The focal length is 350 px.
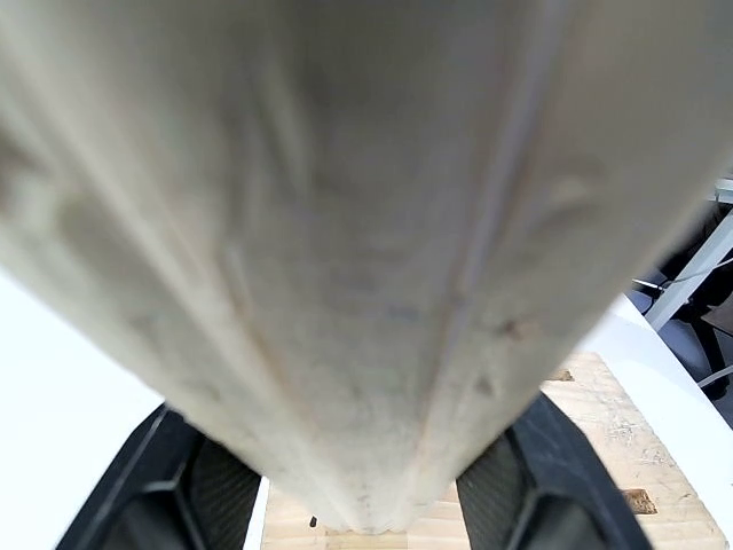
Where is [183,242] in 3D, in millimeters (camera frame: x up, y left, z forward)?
(7, 22, 42)

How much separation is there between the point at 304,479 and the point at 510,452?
0.040m

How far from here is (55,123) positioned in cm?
3.7

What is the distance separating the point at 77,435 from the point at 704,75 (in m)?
0.305

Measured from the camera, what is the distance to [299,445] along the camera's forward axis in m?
0.060

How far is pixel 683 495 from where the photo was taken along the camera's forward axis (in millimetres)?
227

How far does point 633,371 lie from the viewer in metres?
0.323

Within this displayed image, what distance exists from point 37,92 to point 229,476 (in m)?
0.065

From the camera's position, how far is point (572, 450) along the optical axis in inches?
2.43

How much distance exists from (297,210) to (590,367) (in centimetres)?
33.1

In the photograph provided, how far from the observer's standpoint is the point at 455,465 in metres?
0.069

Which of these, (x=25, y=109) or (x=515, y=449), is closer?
(x=25, y=109)

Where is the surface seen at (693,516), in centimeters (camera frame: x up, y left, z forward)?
(-13.8, -21.0, 21.8)

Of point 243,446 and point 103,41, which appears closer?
point 103,41

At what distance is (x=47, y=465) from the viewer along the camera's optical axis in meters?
0.202

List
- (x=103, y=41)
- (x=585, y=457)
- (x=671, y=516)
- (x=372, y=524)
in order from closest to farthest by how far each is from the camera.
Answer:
(x=103, y=41), (x=585, y=457), (x=372, y=524), (x=671, y=516)

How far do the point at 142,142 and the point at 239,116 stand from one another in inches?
0.43

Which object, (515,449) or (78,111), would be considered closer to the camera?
(78,111)

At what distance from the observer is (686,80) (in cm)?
3.7

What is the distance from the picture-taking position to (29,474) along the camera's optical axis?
19.6cm

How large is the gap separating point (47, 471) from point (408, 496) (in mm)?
238

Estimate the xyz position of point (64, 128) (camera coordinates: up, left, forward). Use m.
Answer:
(0.018, 0.033, 0.037)

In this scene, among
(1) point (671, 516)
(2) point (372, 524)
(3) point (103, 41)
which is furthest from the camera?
(1) point (671, 516)
